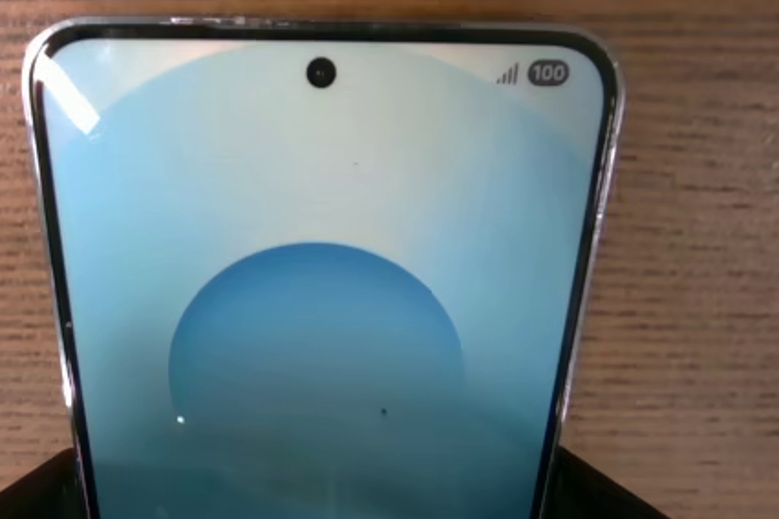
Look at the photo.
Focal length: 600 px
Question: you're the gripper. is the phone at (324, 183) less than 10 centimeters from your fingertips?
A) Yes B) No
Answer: A) Yes

